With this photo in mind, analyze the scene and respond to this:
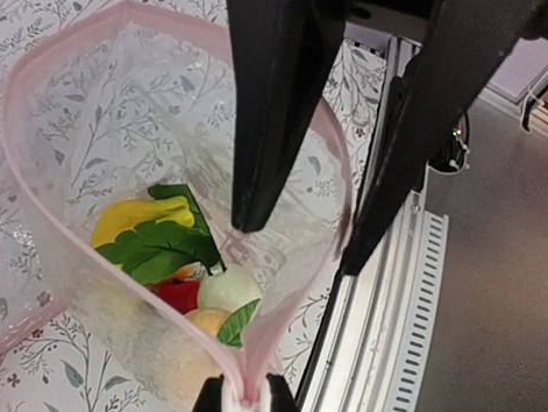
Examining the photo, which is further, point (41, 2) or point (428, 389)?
point (41, 2)

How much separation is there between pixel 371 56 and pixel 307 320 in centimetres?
43.9

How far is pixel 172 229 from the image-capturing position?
25.0 cm

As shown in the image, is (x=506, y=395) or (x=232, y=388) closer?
(x=232, y=388)

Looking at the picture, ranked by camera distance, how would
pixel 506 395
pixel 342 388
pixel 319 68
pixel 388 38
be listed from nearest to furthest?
1. pixel 319 68
2. pixel 342 388
3. pixel 506 395
4. pixel 388 38

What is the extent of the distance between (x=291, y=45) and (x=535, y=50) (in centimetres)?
70.2

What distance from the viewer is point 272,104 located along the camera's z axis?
8.4cm

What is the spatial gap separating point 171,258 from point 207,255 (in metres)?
0.025

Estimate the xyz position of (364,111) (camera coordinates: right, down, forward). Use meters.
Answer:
(0.132, -0.135, 0.551)

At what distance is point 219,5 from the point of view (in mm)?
596

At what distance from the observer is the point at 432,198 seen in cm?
50.9

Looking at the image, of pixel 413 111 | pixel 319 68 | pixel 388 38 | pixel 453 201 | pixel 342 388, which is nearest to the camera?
pixel 413 111

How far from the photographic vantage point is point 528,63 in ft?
1.923

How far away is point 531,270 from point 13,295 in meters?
0.666

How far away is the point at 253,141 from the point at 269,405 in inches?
2.31

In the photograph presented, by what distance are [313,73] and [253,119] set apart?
0.038m

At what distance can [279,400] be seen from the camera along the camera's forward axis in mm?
80

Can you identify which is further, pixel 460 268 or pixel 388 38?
pixel 388 38

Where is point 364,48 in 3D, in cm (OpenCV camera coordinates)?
(16.0, -27.0, 63.7)

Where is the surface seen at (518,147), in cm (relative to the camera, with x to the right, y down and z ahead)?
(42.8, -9.7, 60.0)

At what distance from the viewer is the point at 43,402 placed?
1.024 feet

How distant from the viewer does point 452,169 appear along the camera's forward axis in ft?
1.769

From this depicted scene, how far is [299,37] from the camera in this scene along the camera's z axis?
0.278 feet
